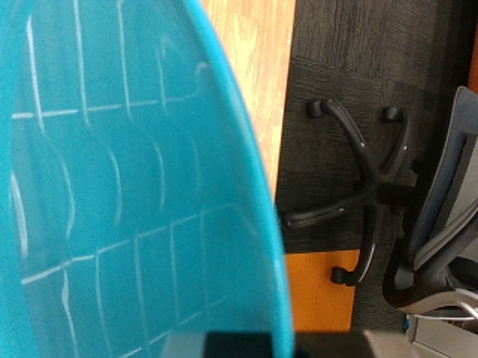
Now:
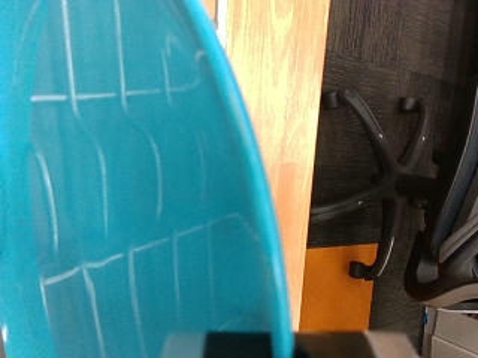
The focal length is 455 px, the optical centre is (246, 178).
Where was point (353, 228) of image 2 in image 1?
[335, 235]
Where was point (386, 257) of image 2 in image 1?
[366, 263]
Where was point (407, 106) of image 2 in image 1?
[389, 116]
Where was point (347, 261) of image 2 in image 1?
[329, 267]
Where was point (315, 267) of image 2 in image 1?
[298, 273]
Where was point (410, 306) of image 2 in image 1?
[390, 312]
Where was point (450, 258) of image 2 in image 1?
[424, 266]
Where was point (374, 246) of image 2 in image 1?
[356, 252]
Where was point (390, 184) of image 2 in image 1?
[371, 192]
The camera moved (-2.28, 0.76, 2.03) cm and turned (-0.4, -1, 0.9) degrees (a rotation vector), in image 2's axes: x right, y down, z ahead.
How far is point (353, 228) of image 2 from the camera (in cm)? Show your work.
In image 1: (335, 235)
Lens distortion: small
With the camera's turn undone = (335, 235) rotated by (0.4, 1, -0.9) degrees = (344, 231)
Parallax in x = 344 - 353 = -9 px, too small to triangulate
Depth by eye ≈ 151.3 cm
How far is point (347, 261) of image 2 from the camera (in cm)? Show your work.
In image 1: (329, 267)
Lens distortion: small
With the camera's turn undone = (329, 267) rotated by (0.4, 1, -0.9) degrees = (338, 263)
Parallax in x = 338 - 347 = -9 px, too small to triangulate
Depth by eye ≈ 151.5 cm
